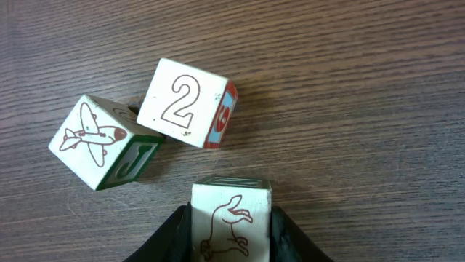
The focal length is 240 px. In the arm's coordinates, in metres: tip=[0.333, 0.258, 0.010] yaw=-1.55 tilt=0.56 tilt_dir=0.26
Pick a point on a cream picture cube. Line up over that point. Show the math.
Cream picture cube: at (231, 200)
Going straight down, the gripper lands at: (229, 217)
Error right in the image ≈ 0.002 m
Error up in the image ≈ 0.008 m
Image right, in the arm's axes = (cos(yaw), sin(yaw)) = (cos(-1.55), sin(-1.55)) = (0.021, -1.000)
Image up, in the arm's axes = (-sin(yaw), cos(yaw)) = (1.000, 0.021)
Move = error right · image right + error up · image up = 0.002 · (0.021, -1.000) + 0.008 · (1.000, 0.021) = (0.008, -0.002) m
New position = tip + move = (0.333, 0.258) + (0.008, -0.002) = (0.341, 0.256) m
Distance to move = √(0.008² + (-0.002)²) = 0.008 m
Lined up to begin with (within 0.02 m)? 0.008 < 0.02, so yes
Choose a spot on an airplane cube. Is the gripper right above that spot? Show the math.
Airplane cube: at (105, 146)
Going straight down, the gripper lands at: (229, 217)
Error right in the image ≈ -0.049 m
Error up in the image ≈ 0.027 m
Image right, in the arm's axes = (cos(yaw), sin(yaw)) = (cos(-1.55), sin(-1.55)) = (0.021, -1.000)
Image up, in the arm's axes = (-sin(yaw), cos(yaw)) = (1.000, 0.021)
Move = error right · image right + error up · image up = -0.049 · (0.021, -1.000) + 0.027 · (1.000, 0.021) = (0.026, 0.050) m
New position = tip + move = (0.333, 0.258) + (0.026, 0.050) = (0.359, 0.308) m
Distance to move = √(0.026² + 0.050²) = 0.056 m
Lined up (within 0.02 m)? 0.056 ≥ 0.02, so no
